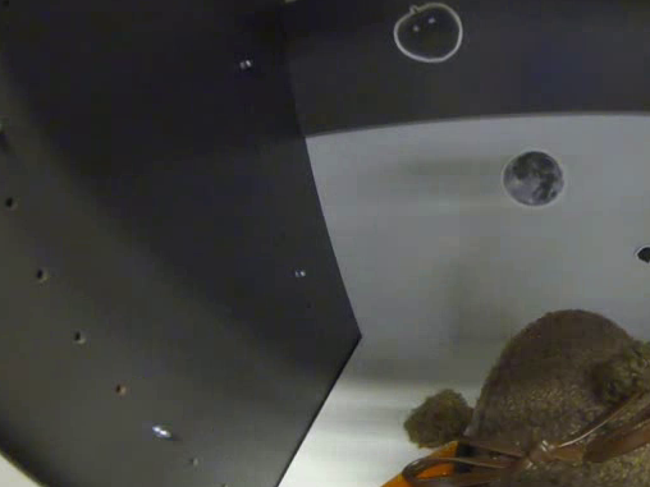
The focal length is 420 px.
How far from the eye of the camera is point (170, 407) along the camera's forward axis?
0.174 metres

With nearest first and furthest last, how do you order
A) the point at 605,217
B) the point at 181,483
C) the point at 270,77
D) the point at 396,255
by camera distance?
the point at 181,483 → the point at 605,217 → the point at 270,77 → the point at 396,255

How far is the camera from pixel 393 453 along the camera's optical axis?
0.242m

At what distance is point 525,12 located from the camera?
0.183 m

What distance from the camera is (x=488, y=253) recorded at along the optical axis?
271 millimetres

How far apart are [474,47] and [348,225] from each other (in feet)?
0.555

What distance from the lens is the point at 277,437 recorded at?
24.1 centimetres

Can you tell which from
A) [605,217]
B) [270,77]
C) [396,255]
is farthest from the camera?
[396,255]

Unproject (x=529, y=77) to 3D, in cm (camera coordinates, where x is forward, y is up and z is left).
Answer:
(20.2, 11.5, -11.2)

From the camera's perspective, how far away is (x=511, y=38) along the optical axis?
7.69 inches

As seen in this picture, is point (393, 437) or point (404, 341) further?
point (404, 341)

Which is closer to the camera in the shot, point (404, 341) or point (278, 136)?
point (278, 136)

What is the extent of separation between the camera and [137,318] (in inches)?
6.61

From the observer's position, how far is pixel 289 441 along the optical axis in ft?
0.825

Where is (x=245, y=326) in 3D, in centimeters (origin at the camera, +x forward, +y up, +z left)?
(23.4, -5.3, 4.9)

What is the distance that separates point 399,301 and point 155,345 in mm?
208

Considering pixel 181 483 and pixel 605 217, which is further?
pixel 605 217

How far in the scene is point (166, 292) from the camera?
18.6cm

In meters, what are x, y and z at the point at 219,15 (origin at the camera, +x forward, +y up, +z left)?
(0.201, 0.145, 0.076)

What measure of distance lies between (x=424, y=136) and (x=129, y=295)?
7.89 inches

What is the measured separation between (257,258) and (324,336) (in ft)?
0.333

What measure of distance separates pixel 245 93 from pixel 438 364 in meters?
0.267

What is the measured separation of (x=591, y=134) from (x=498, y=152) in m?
0.061
